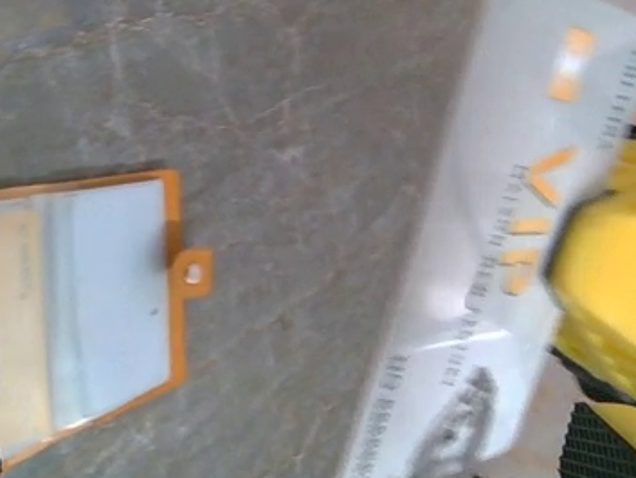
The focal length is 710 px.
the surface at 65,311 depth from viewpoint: 27.4 centimetres
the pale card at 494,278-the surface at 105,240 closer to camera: the pale card at 494,278
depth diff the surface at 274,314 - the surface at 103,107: 12.6 centimetres
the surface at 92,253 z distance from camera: 28.4 centimetres
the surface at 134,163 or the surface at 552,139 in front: the surface at 552,139
